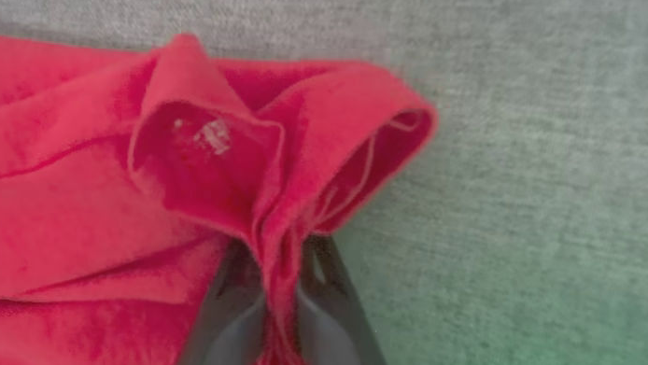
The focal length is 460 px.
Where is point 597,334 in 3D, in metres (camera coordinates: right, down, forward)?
(0.047, 0.026, 0.087)

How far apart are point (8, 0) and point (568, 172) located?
130 millimetres

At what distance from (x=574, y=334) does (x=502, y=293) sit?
1.4 cm

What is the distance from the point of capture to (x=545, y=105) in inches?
3.34

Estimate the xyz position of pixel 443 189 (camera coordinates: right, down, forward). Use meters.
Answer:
(0.022, 0.001, 0.089)

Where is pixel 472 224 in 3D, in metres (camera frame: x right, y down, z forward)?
(0.027, 0.007, 0.089)

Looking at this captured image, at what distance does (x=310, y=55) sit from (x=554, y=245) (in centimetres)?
5.6

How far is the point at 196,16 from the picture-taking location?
0.09 meters

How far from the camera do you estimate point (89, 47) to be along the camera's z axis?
0.10 m

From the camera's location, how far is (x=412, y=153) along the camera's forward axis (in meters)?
0.08

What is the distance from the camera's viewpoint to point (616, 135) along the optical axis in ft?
0.27

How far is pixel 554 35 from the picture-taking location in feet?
0.28

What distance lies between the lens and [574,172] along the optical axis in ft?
0.28

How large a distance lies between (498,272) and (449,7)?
0.05 m

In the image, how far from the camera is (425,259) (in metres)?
0.09

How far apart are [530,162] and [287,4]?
55mm

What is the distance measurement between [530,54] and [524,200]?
26 millimetres

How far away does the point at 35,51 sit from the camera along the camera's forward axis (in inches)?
3.83
